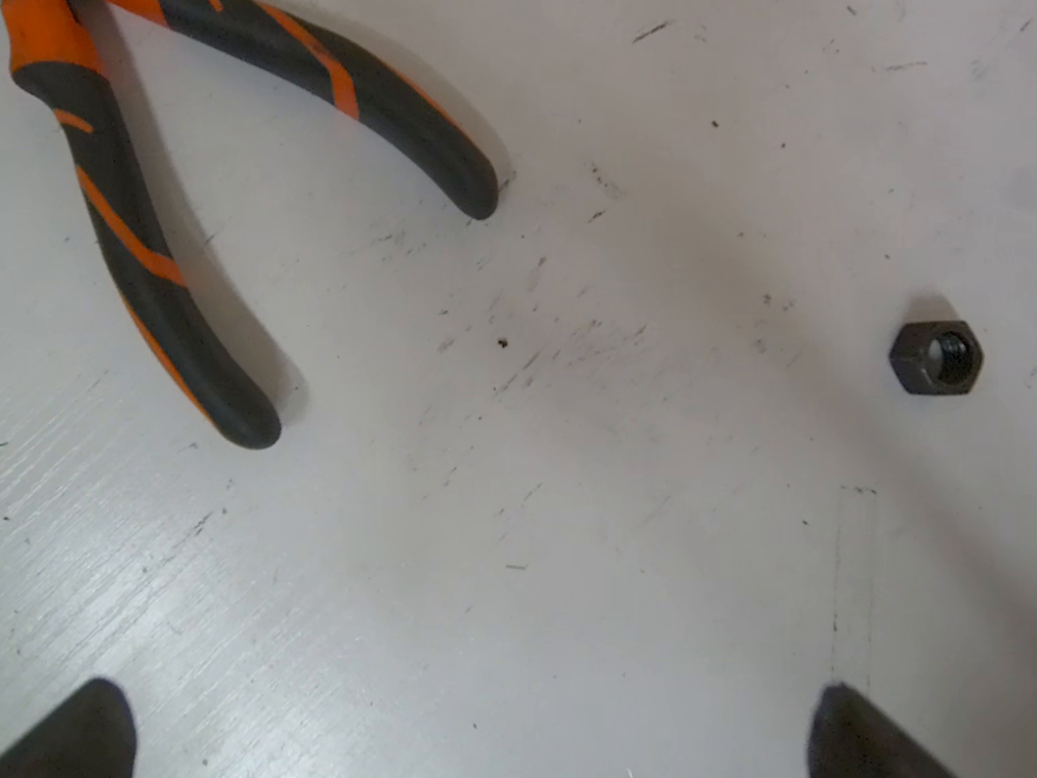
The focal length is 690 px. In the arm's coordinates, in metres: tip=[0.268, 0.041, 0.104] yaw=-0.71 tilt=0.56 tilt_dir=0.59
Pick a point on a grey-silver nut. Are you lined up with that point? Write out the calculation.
Grey-silver nut: at (936, 353)
Spot straight below the gripper: (408, 559)
Error right in the picture ≈ 0.156 m
Error up in the picture ≈ 0.053 m
Picture right, in the arm's axes = (cos(yaw), sin(yaw)) = (cos(-0.71), sin(-0.71)) = (0.758, -0.652)
Picture up, in the arm's axes = (-sin(yaw), cos(yaw)) = (0.652, 0.758)
Move = error right * picture right + error up * picture up = 0.156 * (0.758, -0.652) + 0.053 * (0.652, 0.758) = (0.153, -0.062) m
New position = tip + move = (0.268, 0.041) + (0.153, -0.062) = (0.421, -0.021) m
Length of the move = sqrt(0.153^2 + (-0.062)^2) = 0.165 m
Lined up (within 0.02 m)? 0.165 >= 0.02, so no
